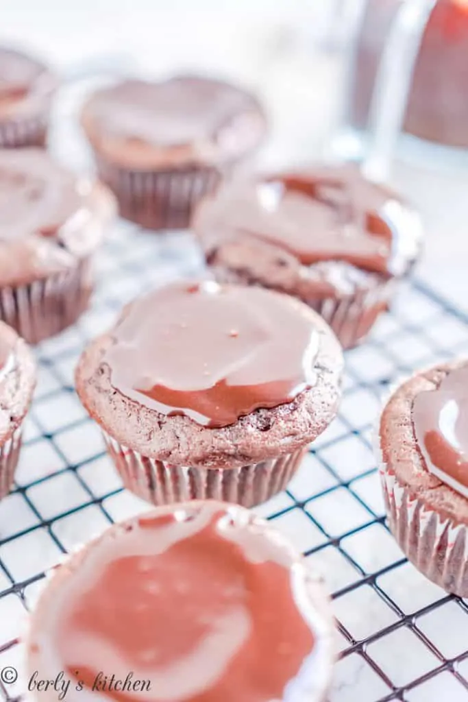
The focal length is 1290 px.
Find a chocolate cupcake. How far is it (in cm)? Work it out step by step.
Pixel: (210, 391)
Edges: (88, 412), (341, 370)
Apparent size = √((341 − 88)² + (412 − 370)²) = 256 px
Actual size ≈ 7.3 cm
Depth = focal length × actual size ÷ apparent size = 1290 × 7.3 ÷ 256 = 36.8 cm
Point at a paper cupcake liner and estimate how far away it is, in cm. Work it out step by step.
Pixel: (201, 478)
Edges: (118, 470), (288, 481)
Apparent size = √((288 − 118)² + (481 − 470)²) = 170 px
Actual size ≈ 5.0 cm
Depth = focal length × actual size ÷ apparent size = 1290 × 5.0 ÷ 170 = 37.9 cm
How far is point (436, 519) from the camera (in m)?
0.35
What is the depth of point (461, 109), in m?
0.49
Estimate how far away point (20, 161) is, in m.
0.45
